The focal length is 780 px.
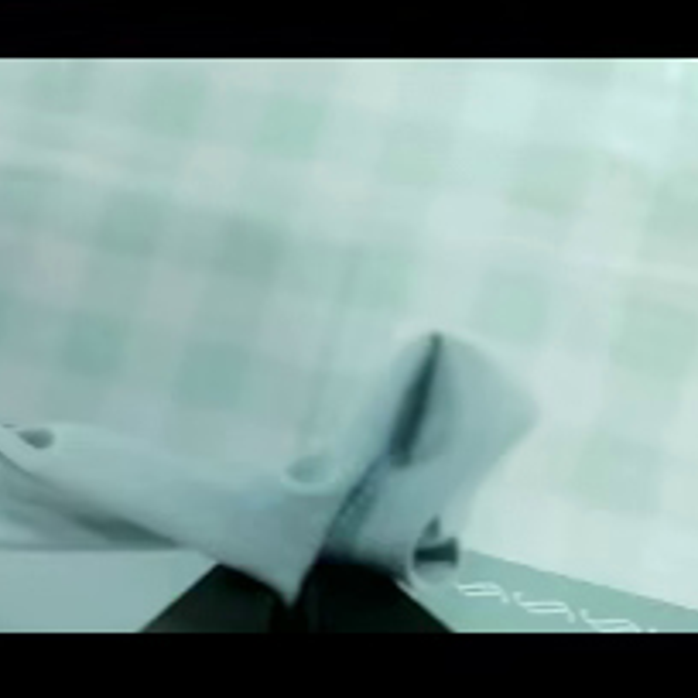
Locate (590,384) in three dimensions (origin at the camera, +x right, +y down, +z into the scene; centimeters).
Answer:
(13.9, 2.1, 46.6)

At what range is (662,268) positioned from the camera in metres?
0.47

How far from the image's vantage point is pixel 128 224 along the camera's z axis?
0.48m

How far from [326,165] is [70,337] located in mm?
191

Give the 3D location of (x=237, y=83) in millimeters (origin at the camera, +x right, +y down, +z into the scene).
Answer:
(-70, -166, 497)

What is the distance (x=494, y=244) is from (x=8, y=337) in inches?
11.96

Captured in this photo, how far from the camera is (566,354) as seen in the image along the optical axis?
0.47 meters

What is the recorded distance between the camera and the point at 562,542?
17.71 inches

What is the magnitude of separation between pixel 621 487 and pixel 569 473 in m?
0.03

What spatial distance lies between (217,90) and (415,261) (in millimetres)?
165

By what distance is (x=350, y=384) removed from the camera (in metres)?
0.47

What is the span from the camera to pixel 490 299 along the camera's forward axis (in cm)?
47.7

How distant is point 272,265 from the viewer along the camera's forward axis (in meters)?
0.48

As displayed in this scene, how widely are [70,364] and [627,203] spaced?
13.65 inches

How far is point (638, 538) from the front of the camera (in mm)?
450

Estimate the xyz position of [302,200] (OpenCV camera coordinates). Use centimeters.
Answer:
(-2.9, -9.1, 48.6)

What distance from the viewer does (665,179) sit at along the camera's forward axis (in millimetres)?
478

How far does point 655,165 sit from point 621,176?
19 millimetres
